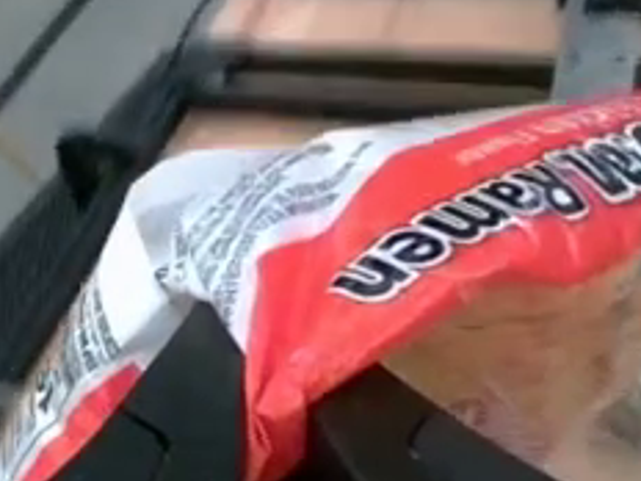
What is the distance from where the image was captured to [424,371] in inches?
4.09

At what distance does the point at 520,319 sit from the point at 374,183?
0.87 inches

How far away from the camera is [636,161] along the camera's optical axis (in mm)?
116

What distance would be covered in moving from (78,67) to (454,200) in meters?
2.357

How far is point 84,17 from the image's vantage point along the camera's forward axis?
249.7 centimetres

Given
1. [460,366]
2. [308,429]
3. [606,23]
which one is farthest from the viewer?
[606,23]

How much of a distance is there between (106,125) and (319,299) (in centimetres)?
63.0

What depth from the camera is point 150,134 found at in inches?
26.89

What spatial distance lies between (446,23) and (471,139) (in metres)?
0.672

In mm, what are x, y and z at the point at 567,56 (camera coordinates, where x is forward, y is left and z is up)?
(680, -174, 134)

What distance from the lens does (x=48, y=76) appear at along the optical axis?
2.304 meters

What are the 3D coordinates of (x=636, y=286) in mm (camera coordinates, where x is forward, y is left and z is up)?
(117, -37, -5)

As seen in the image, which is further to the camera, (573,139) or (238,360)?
(573,139)

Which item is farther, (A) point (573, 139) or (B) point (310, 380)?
(A) point (573, 139)

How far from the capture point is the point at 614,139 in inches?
4.59

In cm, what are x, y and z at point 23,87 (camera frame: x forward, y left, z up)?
(229.0, 79.6, 41.0)

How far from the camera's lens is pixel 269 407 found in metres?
0.082

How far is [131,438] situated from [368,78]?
0.662m

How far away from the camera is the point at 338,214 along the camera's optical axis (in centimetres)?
9.9

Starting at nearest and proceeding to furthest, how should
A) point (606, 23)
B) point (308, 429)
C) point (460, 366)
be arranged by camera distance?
point (308, 429), point (460, 366), point (606, 23)

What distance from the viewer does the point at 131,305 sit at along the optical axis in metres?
0.110

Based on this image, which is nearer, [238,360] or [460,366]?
[238,360]

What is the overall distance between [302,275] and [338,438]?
2.4cm
